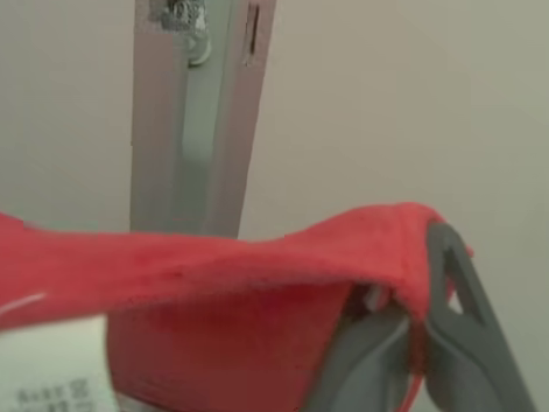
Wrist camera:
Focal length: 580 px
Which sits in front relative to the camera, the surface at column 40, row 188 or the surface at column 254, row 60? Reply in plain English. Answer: The surface at column 254, row 60 is the nearer one.
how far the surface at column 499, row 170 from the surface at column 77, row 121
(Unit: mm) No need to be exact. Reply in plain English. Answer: Around 350 mm.
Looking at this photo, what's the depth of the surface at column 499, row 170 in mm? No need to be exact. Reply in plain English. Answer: Depth: 441 mm.
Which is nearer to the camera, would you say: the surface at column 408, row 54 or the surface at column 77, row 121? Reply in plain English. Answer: The surface at column 408, row 54 is in front.
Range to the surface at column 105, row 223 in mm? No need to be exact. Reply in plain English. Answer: Roughly 561 mm.
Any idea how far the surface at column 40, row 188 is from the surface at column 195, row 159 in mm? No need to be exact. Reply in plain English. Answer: Around 146 mm, point to point.
